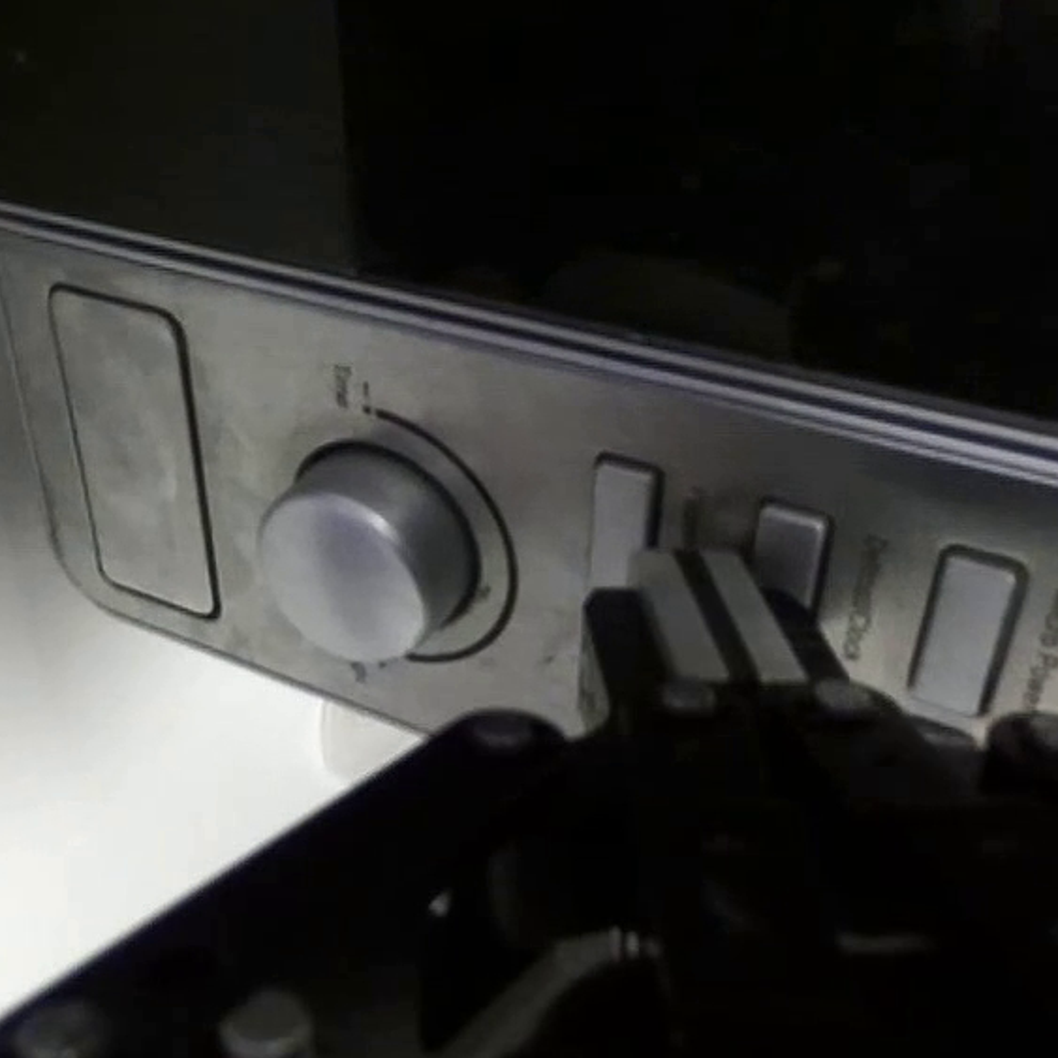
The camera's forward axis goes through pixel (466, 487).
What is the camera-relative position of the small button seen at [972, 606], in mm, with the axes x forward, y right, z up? (152, 56, -13)
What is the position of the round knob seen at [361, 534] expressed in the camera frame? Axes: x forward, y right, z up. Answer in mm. (185, -14, -6)
